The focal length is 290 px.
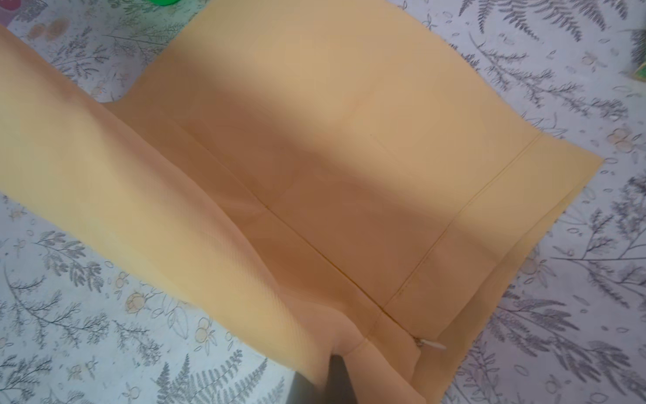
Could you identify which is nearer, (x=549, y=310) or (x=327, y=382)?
(x=327, y=382)

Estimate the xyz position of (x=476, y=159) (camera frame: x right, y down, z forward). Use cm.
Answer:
(11.9, -3.0, 22.9)

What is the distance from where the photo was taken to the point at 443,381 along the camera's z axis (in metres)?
0.189

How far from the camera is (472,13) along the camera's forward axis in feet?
0.910

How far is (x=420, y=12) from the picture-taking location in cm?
29.0

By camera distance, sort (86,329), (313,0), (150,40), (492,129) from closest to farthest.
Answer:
(492,129) < (86,329) < (313,0) < (150,40)

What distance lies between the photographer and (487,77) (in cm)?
25.3

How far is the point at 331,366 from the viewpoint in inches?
3.44

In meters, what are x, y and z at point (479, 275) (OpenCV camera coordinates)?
(0.108, 0.047, 0.203)

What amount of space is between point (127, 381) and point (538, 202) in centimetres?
34.4

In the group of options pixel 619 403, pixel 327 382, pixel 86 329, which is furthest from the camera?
pixel 86 329

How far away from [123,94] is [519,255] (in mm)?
429

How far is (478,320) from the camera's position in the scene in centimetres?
19.6

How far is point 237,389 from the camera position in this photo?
217 mm

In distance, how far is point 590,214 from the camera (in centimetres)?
20.4

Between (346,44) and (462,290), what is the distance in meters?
0.231

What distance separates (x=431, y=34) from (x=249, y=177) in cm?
20.8

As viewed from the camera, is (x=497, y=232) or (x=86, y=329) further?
(x=86, y=329)

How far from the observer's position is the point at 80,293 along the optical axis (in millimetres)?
275

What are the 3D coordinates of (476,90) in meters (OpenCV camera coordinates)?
(0.128, -0.087, 0.249)

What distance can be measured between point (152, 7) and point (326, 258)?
1.293ft

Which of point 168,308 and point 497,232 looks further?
point 168,308

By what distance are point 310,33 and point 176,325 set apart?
11.27 inches
